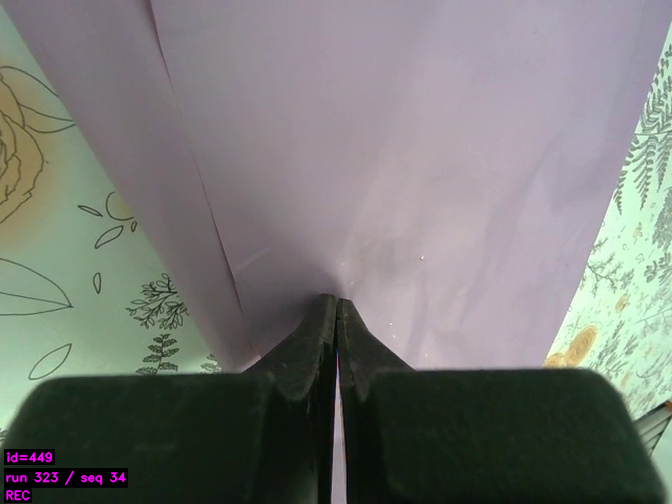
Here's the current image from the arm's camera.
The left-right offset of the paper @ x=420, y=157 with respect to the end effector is 1 inch to the right.
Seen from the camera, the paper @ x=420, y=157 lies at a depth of 6 inches.
